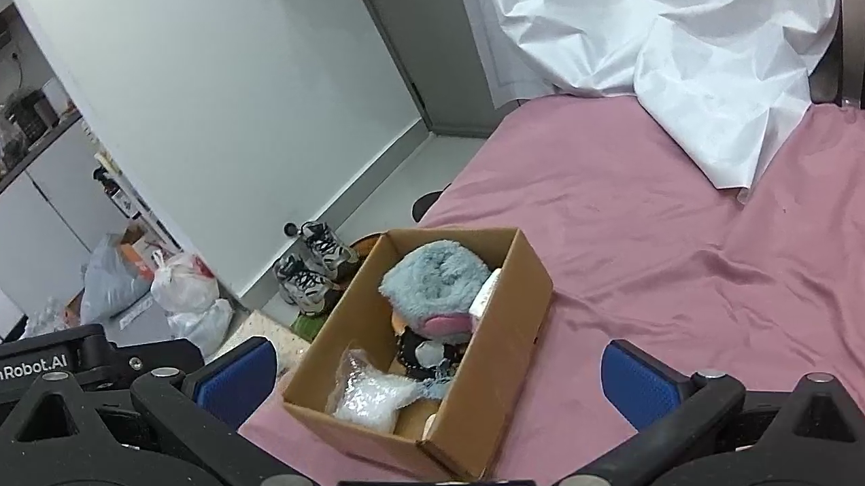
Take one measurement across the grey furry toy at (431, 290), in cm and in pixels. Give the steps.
Physical span ≈ 8.4 cm
Edge pixels: (418, 333), (447, 240)
Apparent span = √((447 − 418)² + (333 − 240)²) = 97 px
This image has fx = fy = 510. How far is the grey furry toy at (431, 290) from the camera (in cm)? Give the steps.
Distance from the camera = focal length × physical span / apparent span = 510 × 8.4 / 97 = 44.2 cm
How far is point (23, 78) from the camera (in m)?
1.944
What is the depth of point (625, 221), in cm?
48.9
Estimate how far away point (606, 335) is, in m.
0.402
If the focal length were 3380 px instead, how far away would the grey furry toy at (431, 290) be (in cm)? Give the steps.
Distance from the camera = focal length × physical span / apparent span = 3380 × 8.4 / 97 = 292.7 cm
